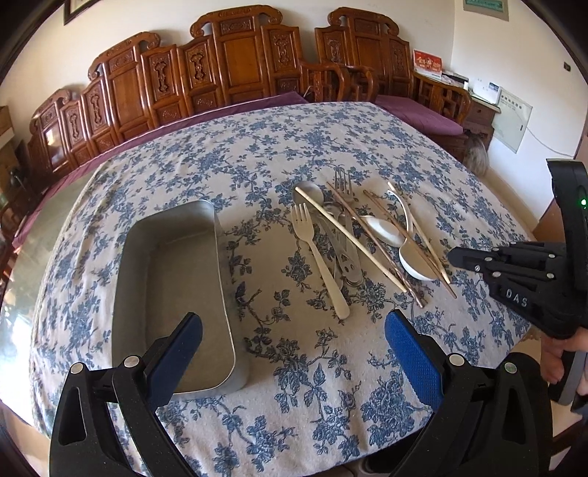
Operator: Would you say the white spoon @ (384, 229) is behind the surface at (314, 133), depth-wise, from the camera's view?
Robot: No.
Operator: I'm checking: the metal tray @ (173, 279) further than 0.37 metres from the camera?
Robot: No.
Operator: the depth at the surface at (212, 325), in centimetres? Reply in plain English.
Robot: The z-distance from the camera to the surface at (212, 325) is 21.3 centimetres.
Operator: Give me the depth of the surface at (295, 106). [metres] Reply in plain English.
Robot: The surface at (295, 106) lies at roughly 0.617 metres from the camera.
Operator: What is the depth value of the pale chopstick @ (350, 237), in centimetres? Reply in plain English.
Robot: Measured from the camera, the pale chopstick @ (350, 237) is 26.0 centimetres away.
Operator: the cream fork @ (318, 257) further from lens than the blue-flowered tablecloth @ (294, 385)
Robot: Yes.
